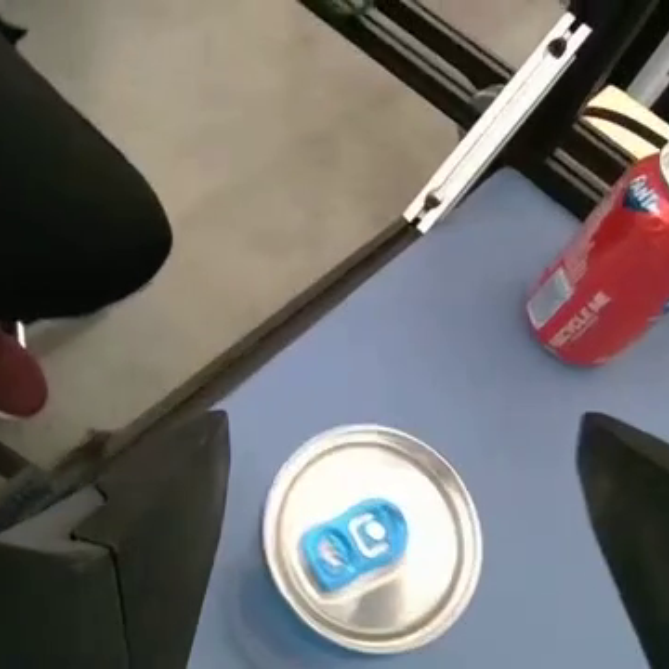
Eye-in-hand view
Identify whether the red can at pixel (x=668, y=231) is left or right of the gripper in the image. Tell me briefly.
Compared with the jaws, the red can at pixel (x=668, y=231) is off to the right.
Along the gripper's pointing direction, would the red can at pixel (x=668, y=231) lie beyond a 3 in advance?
yes
